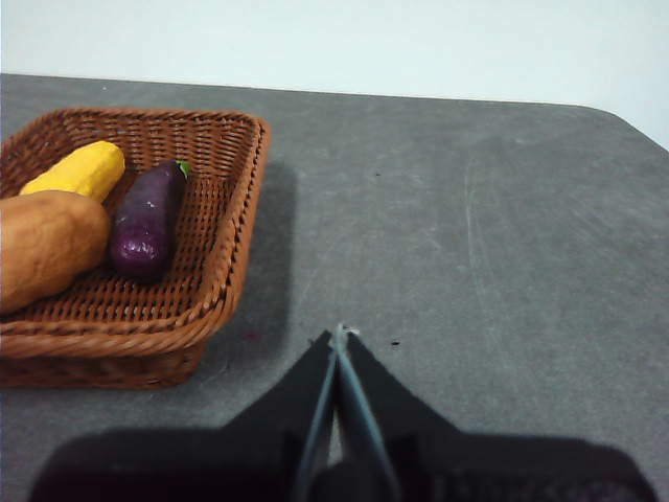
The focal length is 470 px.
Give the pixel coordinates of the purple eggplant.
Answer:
(147, 219)

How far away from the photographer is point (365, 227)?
40.3 cm

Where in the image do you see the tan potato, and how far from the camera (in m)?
(42, 246), 0.254 m

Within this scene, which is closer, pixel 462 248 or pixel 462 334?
pixel 462 334

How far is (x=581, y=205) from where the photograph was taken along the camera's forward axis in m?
0.46

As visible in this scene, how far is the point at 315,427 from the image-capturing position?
83 millimetres

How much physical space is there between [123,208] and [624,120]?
2.281 ft

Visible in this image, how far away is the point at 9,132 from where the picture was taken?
20.31 inches

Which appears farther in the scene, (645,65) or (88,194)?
(645,65)

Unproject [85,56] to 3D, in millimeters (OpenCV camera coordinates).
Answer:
(-370, -277, 679)

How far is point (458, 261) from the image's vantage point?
369mm

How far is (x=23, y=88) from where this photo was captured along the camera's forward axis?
2.089 feet

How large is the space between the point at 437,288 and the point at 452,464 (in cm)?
29.3

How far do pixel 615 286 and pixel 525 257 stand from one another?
0.07 metres

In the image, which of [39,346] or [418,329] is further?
[418,329]

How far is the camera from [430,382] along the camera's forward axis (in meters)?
0.27

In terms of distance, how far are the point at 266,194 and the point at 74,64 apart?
0.46 m

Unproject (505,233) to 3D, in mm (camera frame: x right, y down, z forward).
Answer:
(140, -14, 407)

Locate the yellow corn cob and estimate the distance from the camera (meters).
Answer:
[78, 170], 0.344 meters

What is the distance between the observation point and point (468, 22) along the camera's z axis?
0.66 meters
